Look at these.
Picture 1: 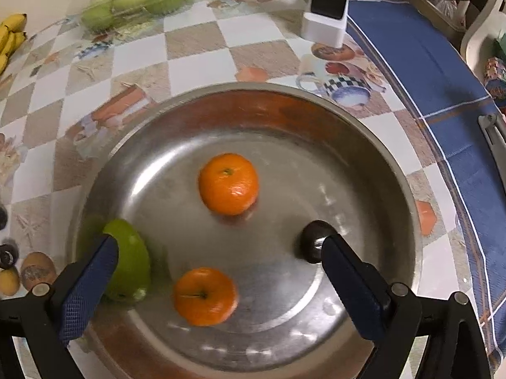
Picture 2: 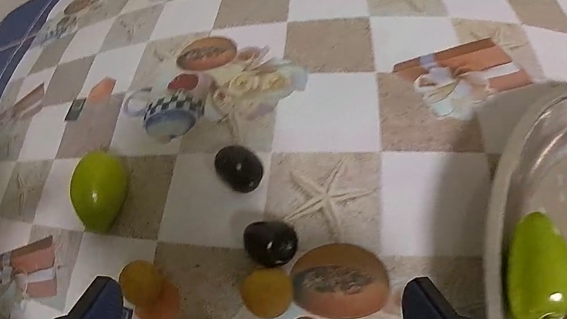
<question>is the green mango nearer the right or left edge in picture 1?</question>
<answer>left</answer>
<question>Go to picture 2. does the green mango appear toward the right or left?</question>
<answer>right</answer>
